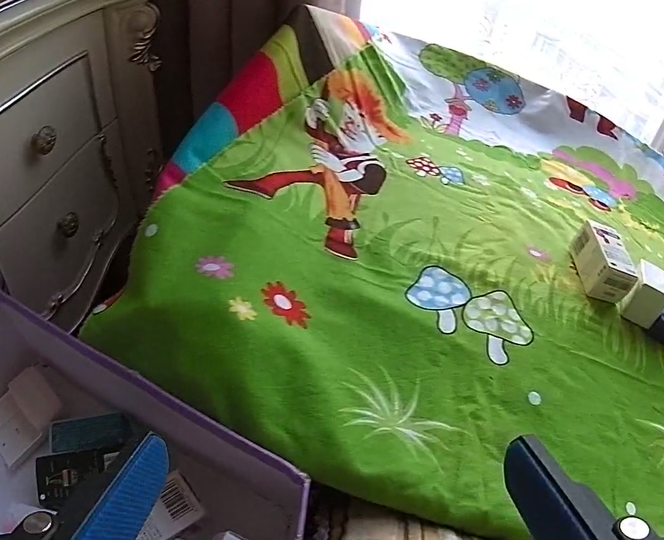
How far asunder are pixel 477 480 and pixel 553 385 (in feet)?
0.32

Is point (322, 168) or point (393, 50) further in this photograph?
point (393, 50)

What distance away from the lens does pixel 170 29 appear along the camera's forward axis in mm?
437

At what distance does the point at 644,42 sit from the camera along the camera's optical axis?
1.588 ft

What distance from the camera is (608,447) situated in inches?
9.04

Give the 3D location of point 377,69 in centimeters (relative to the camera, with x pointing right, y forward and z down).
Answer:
(5.6, 48.7, -25.4)

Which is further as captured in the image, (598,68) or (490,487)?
(598,68)

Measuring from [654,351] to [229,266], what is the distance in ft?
1.21

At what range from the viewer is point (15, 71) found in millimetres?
268

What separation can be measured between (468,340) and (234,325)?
0.16 metres

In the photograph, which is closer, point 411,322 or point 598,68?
point 411,322

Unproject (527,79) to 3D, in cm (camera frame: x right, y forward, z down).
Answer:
(31.2, 58.2, -31.6)

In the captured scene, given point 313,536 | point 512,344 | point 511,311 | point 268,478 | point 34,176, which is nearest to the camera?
point 313,536

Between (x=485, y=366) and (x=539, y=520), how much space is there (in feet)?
0.64

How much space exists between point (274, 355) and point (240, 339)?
0.02 meters

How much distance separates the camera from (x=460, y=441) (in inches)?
8.90

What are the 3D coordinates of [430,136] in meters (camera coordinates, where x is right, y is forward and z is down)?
(0.120, 0.494, -0.167)

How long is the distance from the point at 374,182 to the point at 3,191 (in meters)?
0.36

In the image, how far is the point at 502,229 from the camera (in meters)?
0.38

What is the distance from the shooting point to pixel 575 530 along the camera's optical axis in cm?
6.2

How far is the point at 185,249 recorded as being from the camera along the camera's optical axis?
26.3 cm

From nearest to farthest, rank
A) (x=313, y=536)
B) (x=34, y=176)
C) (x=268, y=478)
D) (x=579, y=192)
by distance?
1. (x=313, y=536)
2. (x=268, y=478)
3. (x=34, y=176)
4. (x=579, y=192)

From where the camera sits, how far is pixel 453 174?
43.5cm
